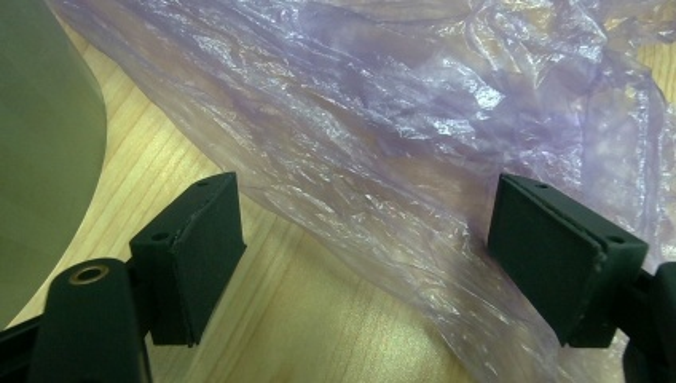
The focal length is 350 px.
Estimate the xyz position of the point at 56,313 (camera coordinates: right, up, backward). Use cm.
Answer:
(-4.1, -1.8, -4.9)

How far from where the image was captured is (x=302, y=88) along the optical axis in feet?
0.356

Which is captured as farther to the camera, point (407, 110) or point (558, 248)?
point (407, 110)

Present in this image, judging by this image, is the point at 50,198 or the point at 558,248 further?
the point at 50,198

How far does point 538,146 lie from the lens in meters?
0.101

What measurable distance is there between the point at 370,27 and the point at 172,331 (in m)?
0.114

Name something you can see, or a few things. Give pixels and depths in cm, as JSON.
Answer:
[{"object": "bag", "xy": [383, 120], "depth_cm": 10.2}, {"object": "bucket wall", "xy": [39, 160], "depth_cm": 8.9}]

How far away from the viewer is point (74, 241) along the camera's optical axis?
103 millimetres

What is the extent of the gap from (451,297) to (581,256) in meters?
0.029

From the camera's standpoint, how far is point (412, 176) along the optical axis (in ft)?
0.318

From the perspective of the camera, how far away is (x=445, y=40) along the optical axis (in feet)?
0.401

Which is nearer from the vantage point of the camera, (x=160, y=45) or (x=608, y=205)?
(x=608, y=205)

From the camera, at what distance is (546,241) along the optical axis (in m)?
0.074

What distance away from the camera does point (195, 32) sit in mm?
117

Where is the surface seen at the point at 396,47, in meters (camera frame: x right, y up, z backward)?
(0.020, 0.050, -0.120)

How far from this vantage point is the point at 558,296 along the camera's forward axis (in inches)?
2.78

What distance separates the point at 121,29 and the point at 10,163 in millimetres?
62

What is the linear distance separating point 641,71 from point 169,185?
6.57 inches
